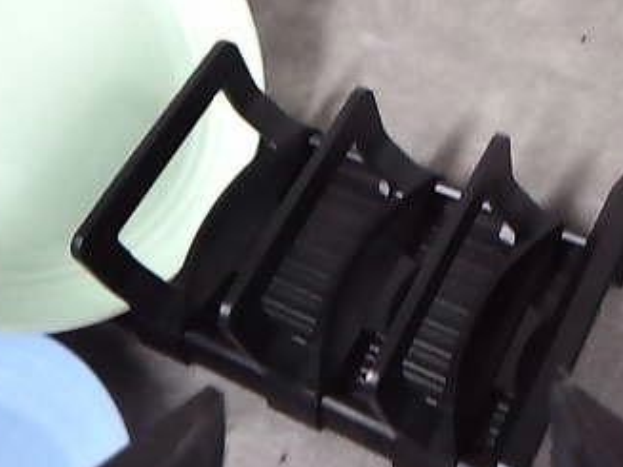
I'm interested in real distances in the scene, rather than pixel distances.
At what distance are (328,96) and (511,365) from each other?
0.164m

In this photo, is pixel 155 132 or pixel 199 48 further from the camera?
pixel 199 48

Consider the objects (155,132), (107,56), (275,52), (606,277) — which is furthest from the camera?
(275,52)

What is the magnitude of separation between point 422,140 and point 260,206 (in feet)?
0.277

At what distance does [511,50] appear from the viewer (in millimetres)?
408

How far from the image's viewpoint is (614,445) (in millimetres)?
97

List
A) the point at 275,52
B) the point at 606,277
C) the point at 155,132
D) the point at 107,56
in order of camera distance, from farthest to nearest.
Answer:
the point at 275,52 → the point at 107,56 → the point at 155,132 → the point at 606,277

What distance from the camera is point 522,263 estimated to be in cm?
32.7

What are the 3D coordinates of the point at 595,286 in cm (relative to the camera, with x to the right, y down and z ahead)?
(9.0, 1.7, 26.8)

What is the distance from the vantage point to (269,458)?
340mm

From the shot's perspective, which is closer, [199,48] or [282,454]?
[282,454]

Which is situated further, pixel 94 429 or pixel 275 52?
pixel 275 52

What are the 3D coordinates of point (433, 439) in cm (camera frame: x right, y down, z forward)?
(4.3, 7.3, 30.4)

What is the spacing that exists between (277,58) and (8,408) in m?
0.203

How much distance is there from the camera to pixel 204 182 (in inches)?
14.84

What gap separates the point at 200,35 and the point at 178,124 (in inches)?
2.61

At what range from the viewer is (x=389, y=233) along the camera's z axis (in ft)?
1.132

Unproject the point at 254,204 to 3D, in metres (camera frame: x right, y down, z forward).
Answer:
(-0.024, -0.012, 0.364)

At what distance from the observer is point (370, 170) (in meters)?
0.379

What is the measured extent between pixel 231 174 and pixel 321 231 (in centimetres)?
4.6

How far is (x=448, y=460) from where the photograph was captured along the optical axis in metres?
0.303

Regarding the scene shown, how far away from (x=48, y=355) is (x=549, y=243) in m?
0.205

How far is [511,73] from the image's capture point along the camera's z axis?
15.81 inches
